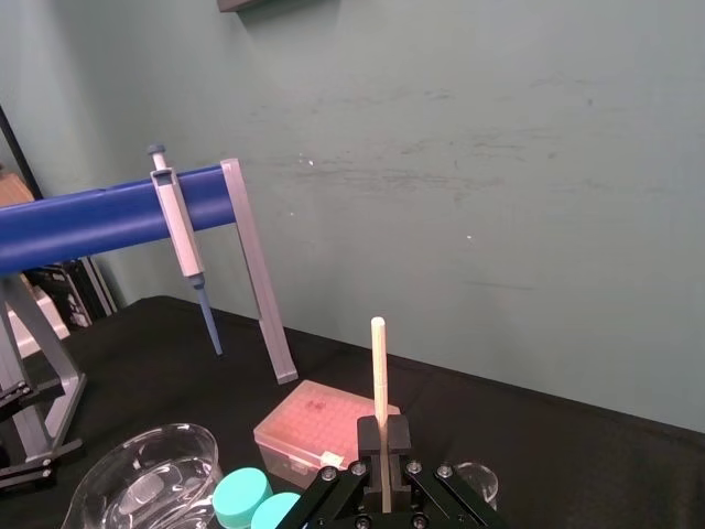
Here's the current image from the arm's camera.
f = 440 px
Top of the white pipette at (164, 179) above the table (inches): 11.0
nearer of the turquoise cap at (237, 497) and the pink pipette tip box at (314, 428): turquoise cap
